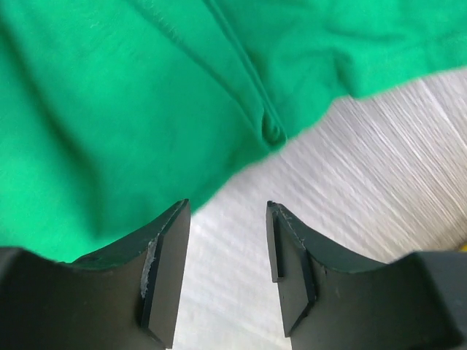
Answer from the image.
how much further forward from the jaw tips to the bright green cotton t-shirt at [104, 163]
Use cm.

1.6 cm.

Tell me the sideways distance I'd have to cover to line up with the bright green cotton t-shirt at [104, 163]. Use cm.

Left: 6.4 cm.

